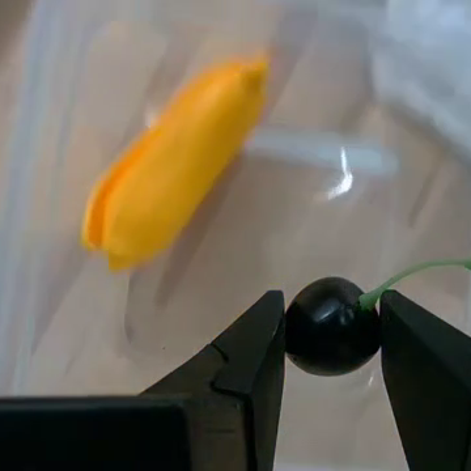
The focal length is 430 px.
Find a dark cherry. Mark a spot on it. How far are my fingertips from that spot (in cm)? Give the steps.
Where the fingertips would meet: at (339, 313), depth ≈ 11.0 cm
Dark cherry: at (331, 326), depth ≈ 9.9 cm
Ahead = object depth - fingertip depth = 9.9 - 11.0 = -1.1 cm
Right of the fingertips ≈ -0.3 cm
Down from the fingertips ≈ 0.1 cm
Distance = √(ahead² + right² + down²) = √((-1.1)² + (-0.3)² + 0.1²) = 1.1 cm
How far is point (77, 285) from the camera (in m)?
0.19
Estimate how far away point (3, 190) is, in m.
0.19
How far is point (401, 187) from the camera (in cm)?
21.3
